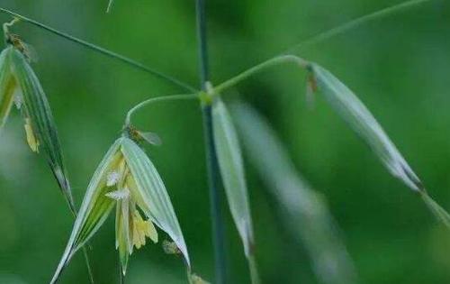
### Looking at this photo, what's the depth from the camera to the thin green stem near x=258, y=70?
9.5 inches

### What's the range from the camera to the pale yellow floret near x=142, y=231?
9.6 inches

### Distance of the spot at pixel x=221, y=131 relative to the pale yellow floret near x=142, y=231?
0.8 inches

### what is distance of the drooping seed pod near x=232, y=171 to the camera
9.0 inches

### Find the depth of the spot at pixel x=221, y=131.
9.2 inches

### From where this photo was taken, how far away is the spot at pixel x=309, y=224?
8.5 inches

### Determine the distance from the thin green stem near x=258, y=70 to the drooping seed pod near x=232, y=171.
0.8 inches

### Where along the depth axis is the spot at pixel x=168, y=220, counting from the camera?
9.4 inches

